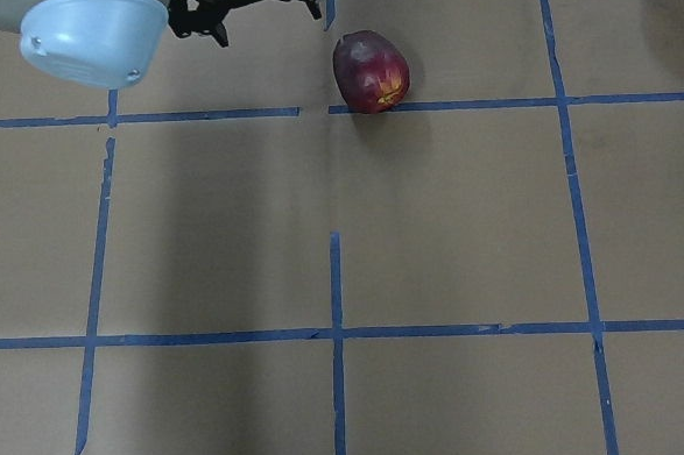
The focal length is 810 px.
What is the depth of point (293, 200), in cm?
84.1
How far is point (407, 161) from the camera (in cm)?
85.8
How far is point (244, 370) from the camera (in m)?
0.773
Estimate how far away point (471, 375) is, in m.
0.764
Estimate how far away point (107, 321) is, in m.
0.803
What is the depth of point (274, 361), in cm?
77.5
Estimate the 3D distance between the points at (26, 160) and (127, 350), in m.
0.240
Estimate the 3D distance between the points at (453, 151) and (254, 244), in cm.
23.0
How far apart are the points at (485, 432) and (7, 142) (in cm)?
57.7
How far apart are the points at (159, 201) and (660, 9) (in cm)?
59.0
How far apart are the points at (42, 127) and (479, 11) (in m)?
0.507
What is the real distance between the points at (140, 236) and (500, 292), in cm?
36.6
